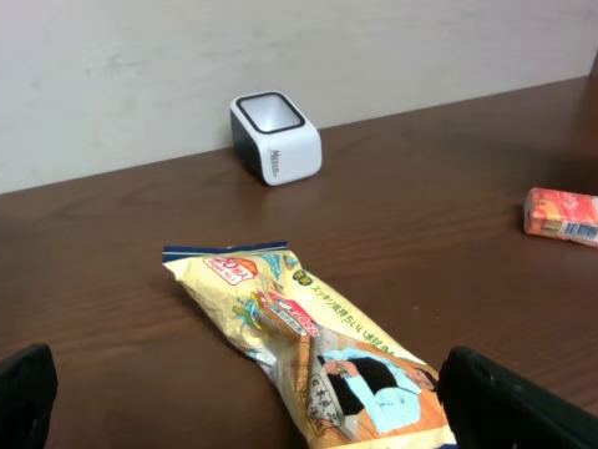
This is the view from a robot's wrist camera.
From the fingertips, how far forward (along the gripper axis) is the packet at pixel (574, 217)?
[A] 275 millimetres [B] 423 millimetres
[A]
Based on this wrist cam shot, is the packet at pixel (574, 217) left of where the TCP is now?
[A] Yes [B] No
[B]
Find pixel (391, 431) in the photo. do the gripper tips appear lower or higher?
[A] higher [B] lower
[A]
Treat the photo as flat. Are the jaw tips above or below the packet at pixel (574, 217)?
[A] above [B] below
[B]
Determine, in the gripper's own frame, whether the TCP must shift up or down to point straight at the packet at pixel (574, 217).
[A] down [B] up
[A]
